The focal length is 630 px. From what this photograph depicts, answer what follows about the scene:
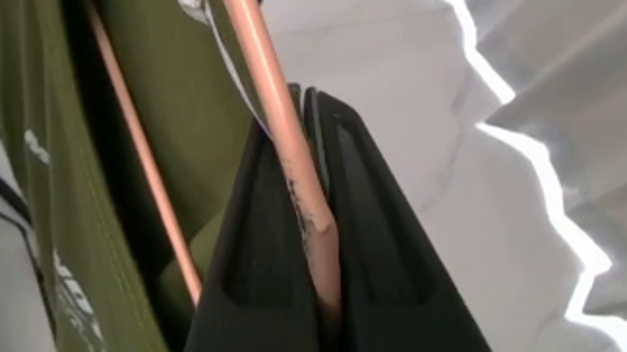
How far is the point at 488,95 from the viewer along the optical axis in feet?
4.652

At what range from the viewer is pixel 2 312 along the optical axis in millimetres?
716

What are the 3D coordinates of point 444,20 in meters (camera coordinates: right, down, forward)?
(0.303, -0.367, 1.472)

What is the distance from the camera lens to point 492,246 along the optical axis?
1289mm

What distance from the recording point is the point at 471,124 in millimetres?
1385

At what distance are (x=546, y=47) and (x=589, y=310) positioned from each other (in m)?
0.525

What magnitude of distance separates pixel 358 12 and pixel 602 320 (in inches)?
31.36

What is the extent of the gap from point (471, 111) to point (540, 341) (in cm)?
48.7

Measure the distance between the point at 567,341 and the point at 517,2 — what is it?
0.684 meters

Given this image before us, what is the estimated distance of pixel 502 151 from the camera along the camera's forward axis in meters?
1.383

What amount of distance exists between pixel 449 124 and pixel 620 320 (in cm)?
49.1

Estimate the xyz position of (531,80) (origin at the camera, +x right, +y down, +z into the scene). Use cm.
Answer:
(45.0, -20.2, 133.5)

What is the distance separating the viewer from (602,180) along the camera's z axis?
1.265m

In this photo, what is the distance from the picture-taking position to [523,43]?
1343 millimetres

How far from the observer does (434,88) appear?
1393 mm

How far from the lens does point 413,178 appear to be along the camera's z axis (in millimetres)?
1292

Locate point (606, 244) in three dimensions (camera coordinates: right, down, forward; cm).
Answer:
(56.8, 13.1, 128.7)
